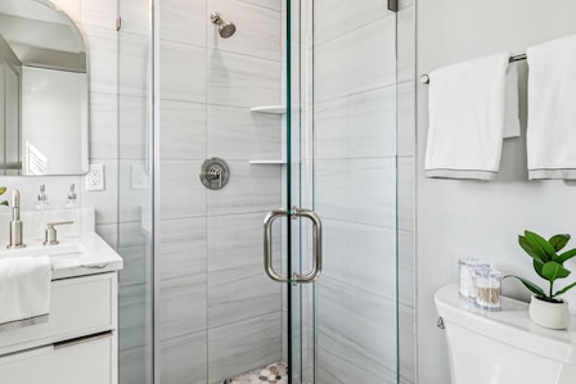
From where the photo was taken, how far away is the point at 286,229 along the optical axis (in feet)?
3.20

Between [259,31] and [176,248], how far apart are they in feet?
2.81

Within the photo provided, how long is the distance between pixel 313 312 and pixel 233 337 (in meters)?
0.53

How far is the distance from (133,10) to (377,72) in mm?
1037

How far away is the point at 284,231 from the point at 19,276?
0.81m

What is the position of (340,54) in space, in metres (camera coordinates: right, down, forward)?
(0.17, -0.47, 1.25)

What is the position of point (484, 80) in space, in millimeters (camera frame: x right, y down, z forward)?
(609, -352, 1177)

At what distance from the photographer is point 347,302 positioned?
4.55 ft

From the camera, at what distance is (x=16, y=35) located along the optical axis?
5.15 ft

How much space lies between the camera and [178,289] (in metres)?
1.38

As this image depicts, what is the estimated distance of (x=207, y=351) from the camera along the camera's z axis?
1.50 m

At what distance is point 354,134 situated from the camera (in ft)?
4.41

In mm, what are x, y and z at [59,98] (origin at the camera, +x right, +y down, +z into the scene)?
(-1056, -435, 1661)

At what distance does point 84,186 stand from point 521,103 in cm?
180

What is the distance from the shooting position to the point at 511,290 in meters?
1.27

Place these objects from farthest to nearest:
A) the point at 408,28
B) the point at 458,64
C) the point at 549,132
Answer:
the point at 408,28 > the point at 458,64 > the point at 549,132

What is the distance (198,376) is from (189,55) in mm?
1219

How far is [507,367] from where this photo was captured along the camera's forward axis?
1.07 metres

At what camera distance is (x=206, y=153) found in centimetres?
133

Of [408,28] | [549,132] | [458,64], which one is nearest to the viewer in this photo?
[549,132]

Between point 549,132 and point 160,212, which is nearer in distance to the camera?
point 549,132

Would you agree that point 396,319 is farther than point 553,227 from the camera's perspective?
Yes

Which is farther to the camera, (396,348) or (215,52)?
(396,348)
